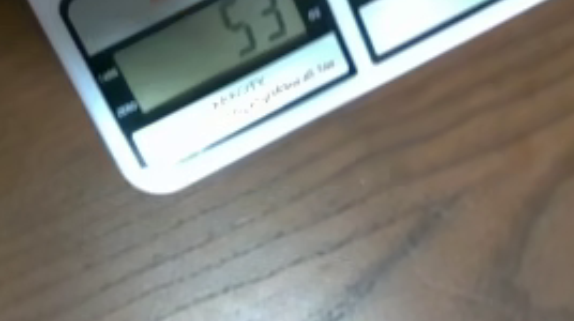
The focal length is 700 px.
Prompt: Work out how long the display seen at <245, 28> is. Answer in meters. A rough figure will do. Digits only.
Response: 0.05

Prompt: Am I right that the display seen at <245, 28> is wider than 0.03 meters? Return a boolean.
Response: False

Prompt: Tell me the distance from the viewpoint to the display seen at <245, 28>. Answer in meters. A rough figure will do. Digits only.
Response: 0.19

